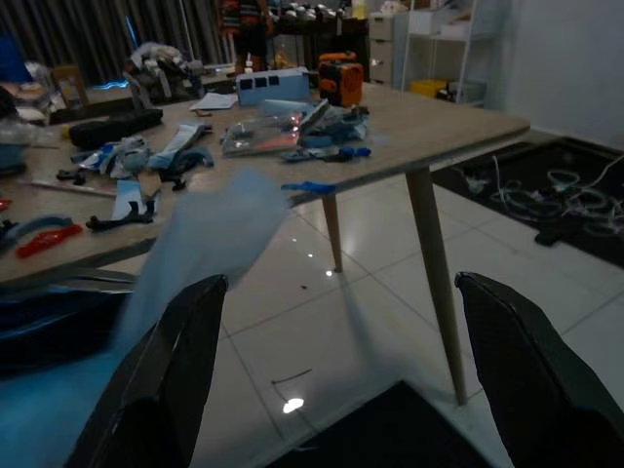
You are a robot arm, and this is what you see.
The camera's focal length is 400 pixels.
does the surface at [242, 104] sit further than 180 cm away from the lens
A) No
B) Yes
A)
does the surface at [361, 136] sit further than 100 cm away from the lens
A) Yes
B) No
B)
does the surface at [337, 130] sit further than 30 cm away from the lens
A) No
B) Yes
B)
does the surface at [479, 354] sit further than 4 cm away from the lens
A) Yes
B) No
A)
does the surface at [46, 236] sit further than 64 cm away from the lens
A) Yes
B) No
B)
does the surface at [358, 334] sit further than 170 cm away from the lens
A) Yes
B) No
B)
